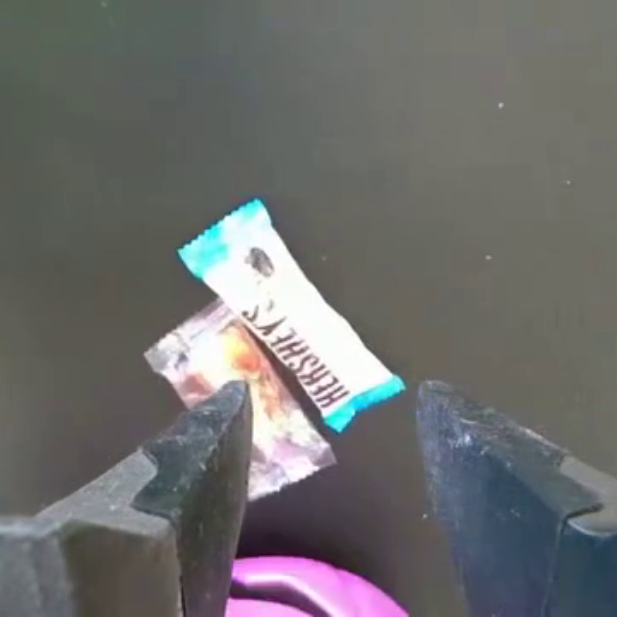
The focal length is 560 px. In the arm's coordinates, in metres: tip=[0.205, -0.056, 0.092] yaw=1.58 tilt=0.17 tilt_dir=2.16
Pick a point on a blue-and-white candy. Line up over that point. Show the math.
Blue-and-white candy: pixel (290, 336)
Where the gripper would land: (280, 300)
Offset right in the picture ≈ 0.004 m
Offset up in the picture ≈ -0.015 m
Picture right, in the arm's axes = (cos(yaw), sin(yaw)) = (cos(1.58), sin(1.58)) = (-0.009, 1.000)
Picture up, in the arm's axes = (-sin(yaw), cos(yaw)) = (-1.000, -0.009)
Move = offset right · picture right + offset up · picture up = 0.004 · (-0.009, 1.000) + (-0.015) · (-1.000, -0.009) = (0.015, 0.004) m
New position = tip + move = (0.205, -0.056) + (0.015, 0.004) = (0.220, -0.052) m
Length of the move = √(0.015² + 0.004²) = 0.016 m
Lined up to begin with (within 0.02 m)? 0.016 < 0.02, so yes
